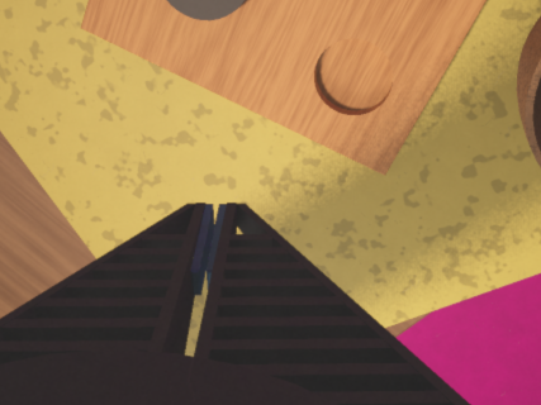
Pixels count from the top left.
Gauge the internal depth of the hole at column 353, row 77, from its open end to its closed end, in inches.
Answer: 0.3
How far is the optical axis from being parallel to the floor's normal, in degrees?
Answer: 30
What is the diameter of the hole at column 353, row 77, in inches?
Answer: 1.6
